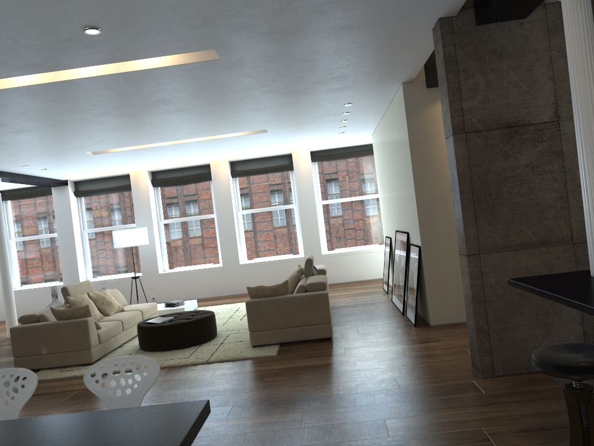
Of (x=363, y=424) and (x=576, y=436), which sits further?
(x=363, y=424)

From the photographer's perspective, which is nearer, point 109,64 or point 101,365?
point 101,365

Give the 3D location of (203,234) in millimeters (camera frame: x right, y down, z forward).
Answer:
(-2155, 274, 11833)

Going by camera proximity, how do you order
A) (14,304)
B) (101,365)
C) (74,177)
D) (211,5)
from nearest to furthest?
(101,365)
(211,5)
(14,304)
(74,177)

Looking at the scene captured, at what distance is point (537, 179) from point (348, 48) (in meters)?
2.02

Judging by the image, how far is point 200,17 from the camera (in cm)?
368

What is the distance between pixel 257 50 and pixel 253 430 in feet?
10.2

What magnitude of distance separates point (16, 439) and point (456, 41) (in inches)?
159

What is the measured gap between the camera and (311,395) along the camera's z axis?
4.35 metres

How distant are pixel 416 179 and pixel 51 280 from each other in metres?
9.41

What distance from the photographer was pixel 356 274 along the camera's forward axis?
11328 millimetres

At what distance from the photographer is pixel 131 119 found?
6526mm

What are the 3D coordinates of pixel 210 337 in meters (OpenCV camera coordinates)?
(-1.15, 1.52, 6.87)

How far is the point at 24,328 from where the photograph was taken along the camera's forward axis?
6338 mm

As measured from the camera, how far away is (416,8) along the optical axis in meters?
3.98

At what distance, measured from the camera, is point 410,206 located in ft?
22.1

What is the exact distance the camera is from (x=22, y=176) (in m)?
9.90

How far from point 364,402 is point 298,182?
7.70 m

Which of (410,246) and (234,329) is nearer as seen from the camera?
(410,246)

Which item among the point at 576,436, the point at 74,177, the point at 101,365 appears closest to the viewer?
the point at 576,436

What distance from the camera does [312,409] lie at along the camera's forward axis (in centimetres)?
402

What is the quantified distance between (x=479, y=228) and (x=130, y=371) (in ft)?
13.5

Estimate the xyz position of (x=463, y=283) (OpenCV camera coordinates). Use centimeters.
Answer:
(145, 53, 448)
